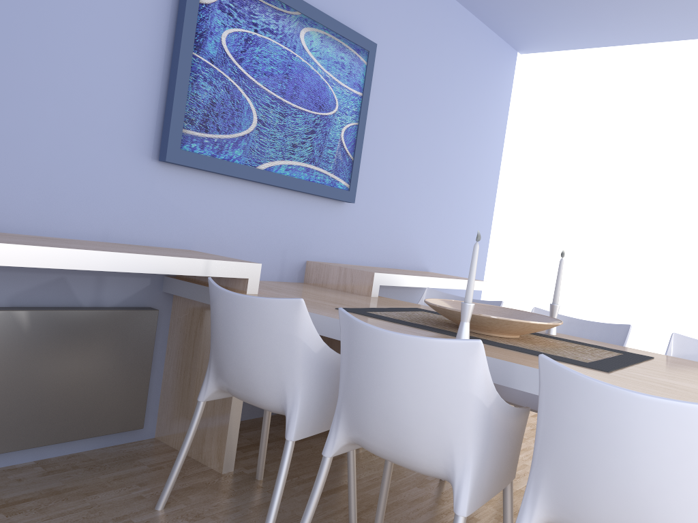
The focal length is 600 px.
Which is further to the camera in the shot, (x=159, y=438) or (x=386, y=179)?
(x=386, y=179)

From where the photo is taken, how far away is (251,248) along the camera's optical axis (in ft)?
9.71

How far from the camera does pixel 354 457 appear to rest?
6.76 feet

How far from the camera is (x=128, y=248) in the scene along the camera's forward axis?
7.06ft

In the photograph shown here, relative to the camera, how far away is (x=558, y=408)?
1276 millimetres

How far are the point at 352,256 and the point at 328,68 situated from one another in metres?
1.08

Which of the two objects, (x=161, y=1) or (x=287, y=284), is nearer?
(x=161, y=1)

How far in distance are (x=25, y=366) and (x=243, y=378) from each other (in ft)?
2.70

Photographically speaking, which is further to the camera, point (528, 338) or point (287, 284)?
point (287, 284)

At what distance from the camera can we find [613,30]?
13.9ft

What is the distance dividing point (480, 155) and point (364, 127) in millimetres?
1577

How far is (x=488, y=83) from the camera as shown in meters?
4.61

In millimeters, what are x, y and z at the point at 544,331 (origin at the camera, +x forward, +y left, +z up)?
(2530, -820, -292)

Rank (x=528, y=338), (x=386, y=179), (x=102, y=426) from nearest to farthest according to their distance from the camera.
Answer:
1. (x=528, y=338)
2. (x=102, y=426)
3. (x=386, y=179)

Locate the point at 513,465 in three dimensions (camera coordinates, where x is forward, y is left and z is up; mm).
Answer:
(1663, -453, -562)

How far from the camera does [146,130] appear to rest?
2437 mm

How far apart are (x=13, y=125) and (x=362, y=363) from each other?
1.46 m

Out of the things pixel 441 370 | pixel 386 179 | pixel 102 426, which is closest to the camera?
pixel 441 370

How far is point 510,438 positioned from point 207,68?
189 centimetres

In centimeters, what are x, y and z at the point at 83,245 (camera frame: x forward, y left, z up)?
(200, 88, 5)

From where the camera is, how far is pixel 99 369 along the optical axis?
2.32 meters

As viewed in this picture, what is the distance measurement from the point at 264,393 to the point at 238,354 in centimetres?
15

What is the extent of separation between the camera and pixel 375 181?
12.0 ft
